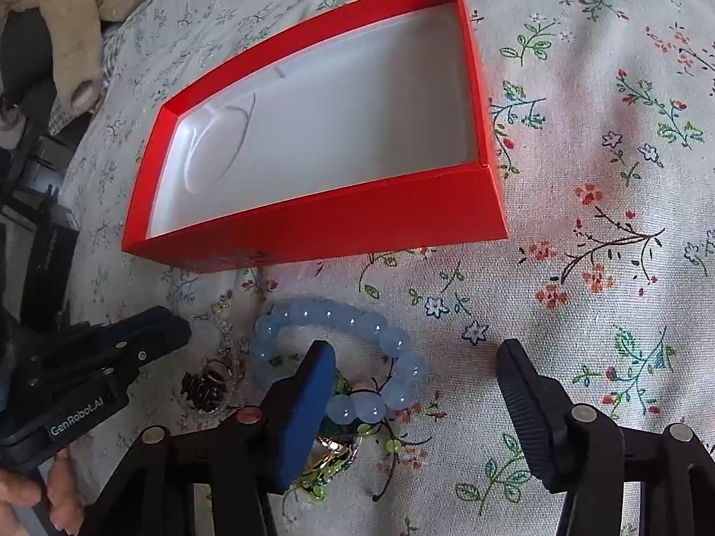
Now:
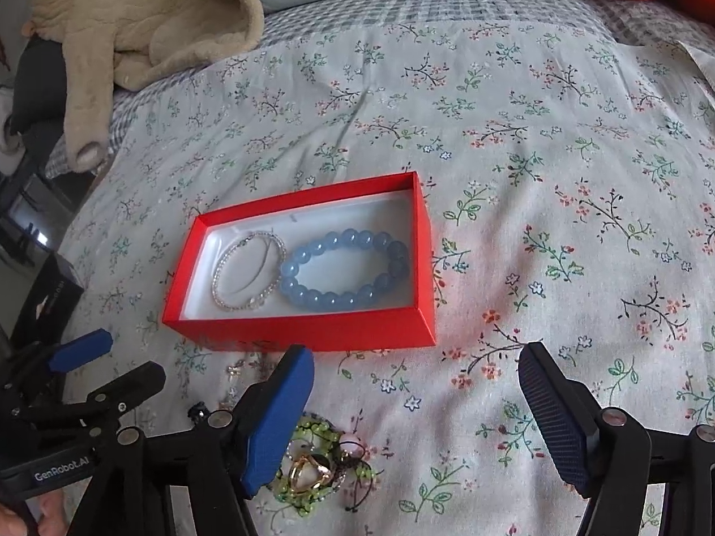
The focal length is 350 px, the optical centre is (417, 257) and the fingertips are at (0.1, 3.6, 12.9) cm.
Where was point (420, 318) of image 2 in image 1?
[487, 180]
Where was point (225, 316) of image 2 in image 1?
[197, 221]
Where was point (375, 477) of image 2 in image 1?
[417, 448]
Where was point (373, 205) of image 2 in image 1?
[395, 30]
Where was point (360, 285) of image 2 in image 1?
[382, 146]
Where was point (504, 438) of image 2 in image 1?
[613, 387]
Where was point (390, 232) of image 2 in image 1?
[425, 62]
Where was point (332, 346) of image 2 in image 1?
[346, 246]
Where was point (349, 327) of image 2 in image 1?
[369, 209]
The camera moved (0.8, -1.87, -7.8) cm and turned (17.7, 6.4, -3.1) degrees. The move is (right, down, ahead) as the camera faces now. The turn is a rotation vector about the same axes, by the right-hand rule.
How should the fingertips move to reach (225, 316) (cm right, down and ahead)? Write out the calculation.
Match in image 1: (197, 221)
Lens distortion: noticeable, but triangulation still works here
Without the rotation = (197, 221) rotated by (-17.7, -6.4, 3.1) degrees = (134, 318)
Parallax in x = 134 − 225 = -91 px
Pixels from centre = 134 − 417 = -283 px
Depth = (focal length × move right − pixels from centre × move ahead) / parallax = (350 × 0.8 − (-283) × (-7.8)) / (-91) = (280 − 2207.4) / (-91) = -1927.4 / (-91) = 21.2 cm
Right of the camera ≈ -13.2 cm
Down from the camera ≈ 4.0 cm
From the fingertips = (right, down, depth) − fingertips = (-13.2, 4.0, 21.2) − (0.1, 3.6, 12.9) = (-13.3, 0.4, 8.3) cm
Would closing now pinch that exact spot? no
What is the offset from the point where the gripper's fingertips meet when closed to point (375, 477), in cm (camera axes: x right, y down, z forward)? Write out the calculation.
Match in image 1: (417, 448)
Lens distortion: too large to triangulate
Depth ≈ 16.9 cm
Right of the camera ≈ -2.4 cm
Down from the camera ≈ 12.4 cm
From the fingertips = (right, down, depth) − fingertips = (-2.4, 12.4, 16.9) − (0.1, 3.6, 12.9) = (-2.5, 8.8, 4.0) cm
Would closing now pinch that exact spot? no
